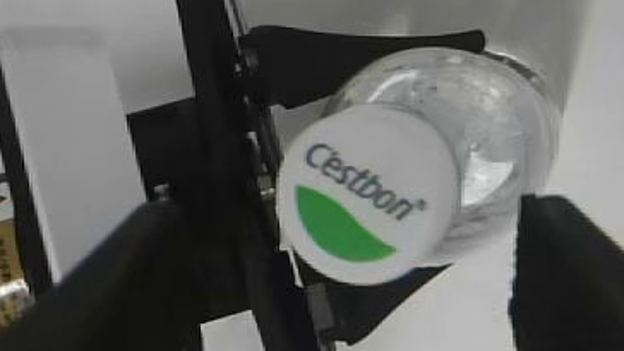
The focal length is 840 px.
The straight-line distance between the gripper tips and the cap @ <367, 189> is 3.5 cm.
